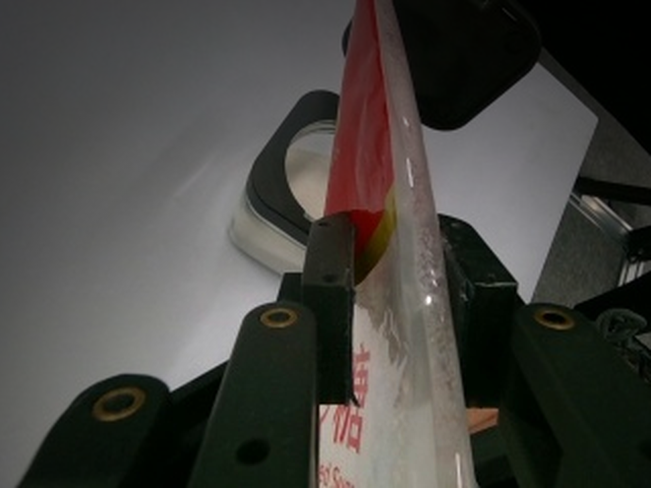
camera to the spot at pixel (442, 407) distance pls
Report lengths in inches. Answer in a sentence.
The distance between the lens and the spot at pixel (442, 407) is 2.7 in.

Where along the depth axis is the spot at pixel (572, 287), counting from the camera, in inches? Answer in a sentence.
The range from the camera to the spot at pixel (572, 287) is 48.3 in.

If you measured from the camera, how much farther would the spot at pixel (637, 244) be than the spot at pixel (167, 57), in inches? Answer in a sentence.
The extra depth of the spot at pixel (637, 244) over the spot at pixel (167, 57) is 40.2 in.

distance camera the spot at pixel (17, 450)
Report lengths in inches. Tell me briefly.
The spot at pixel (17, 450) sits 8.3 in from the camera.

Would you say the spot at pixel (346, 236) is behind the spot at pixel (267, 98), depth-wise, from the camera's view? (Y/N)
N

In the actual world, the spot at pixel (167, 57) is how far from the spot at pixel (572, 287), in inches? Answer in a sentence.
The Euclidean distance from the spot at pixel (167, 57) to the spot at pixel (572, 287) measures 49.7 in.

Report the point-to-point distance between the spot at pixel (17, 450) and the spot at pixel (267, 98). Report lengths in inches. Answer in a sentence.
Going straight from the spot at pixel (17, 450) to the spot at pixel (267, 98) covers 9.4 in.

